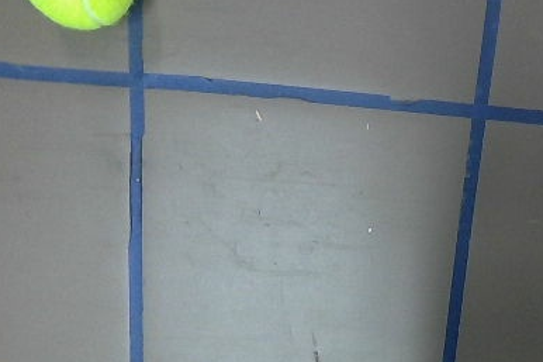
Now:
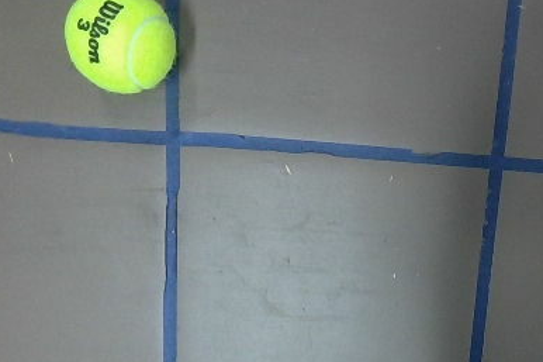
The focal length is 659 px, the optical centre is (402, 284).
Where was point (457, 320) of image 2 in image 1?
[436, 278]
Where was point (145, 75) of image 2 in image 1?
[103, 9]
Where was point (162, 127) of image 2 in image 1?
[125, 68]
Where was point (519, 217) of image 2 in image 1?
[502, 170]
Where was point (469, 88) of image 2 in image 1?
[451, 30]
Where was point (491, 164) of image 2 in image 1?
[473, 113]
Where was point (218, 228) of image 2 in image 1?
[185, 177]
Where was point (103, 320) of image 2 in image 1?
[66, 272]
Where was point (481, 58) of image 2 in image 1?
out of view
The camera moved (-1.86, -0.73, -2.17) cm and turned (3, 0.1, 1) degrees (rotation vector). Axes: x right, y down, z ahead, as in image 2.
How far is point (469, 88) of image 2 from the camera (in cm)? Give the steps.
Same point in image 1: (451, 30)
Lens distortion: small
Corrected for the turn = (451, 30) rotated by (-3, -0.1, -1) degrees = (445, 68)
Parallax in x = 445 - 469 = -24 px
Pixels from centre = 445 - 402 = 43 px
Depth = (focal length × move right - pixels from centre × move ahead) / parallax = (659 × (-1.86) - 43 × (-2.17)) / (-24) = (-1225.74 - (-93.31)) / (-24) = -1132.43 / (-24) = 47.2 cm
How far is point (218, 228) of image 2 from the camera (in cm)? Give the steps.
Same point in image 1: (185, 177)
Lens distortion: small
Corrected for the turn = (185, 177) rotated by (-3, -0.1, -1) degrees = (184, 216)
Parallax in x = 184 - 218 = -34 px
Pixels from centre = 184 - 402 = -218 px
Depth = (focal length × move right - pixels from centre × move ahead) / parallax = (659 × (-1.86) - (-218) × (-2.17)) / (-34) = (-1225.74 - 473.06) / (-34) = -1698.8 / (-34) = 50.0 cm
